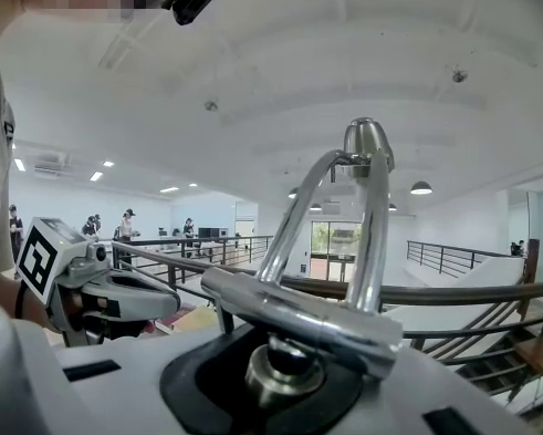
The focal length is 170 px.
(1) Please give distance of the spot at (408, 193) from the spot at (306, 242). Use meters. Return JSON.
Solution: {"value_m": 5.232}
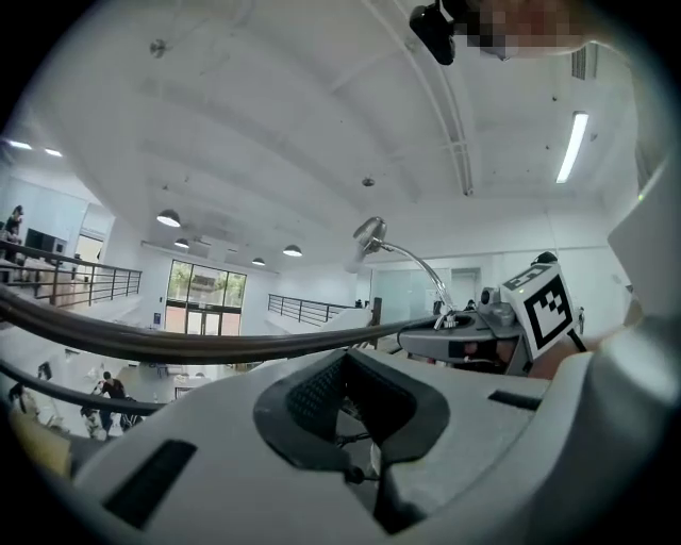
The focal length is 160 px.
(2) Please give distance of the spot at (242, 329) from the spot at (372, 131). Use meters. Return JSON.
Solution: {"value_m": 8.845}
